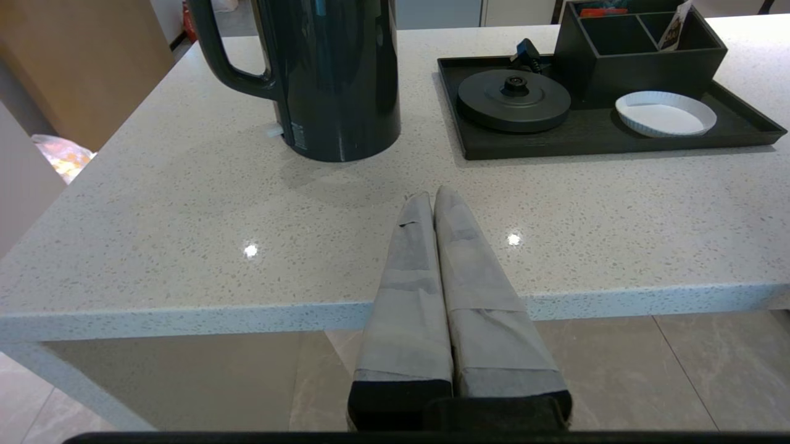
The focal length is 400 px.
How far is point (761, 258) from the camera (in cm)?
33.5
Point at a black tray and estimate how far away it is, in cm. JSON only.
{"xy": [594, 133], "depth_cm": 46.7}
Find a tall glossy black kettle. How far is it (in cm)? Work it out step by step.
Position in the image: (328, 81)
Opposite edges: (220, 80), (397, 80)
Size in the image = 397 - 220 = 177 px
Real size ≈ 16.7 cm
Depth = focal length · real size / size in the image = 400 · 16.7 / 177 = 37.7 cm
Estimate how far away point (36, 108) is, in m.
1.400
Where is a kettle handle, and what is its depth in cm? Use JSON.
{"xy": [256, 85], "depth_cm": 36.4}
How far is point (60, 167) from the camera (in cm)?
139.5
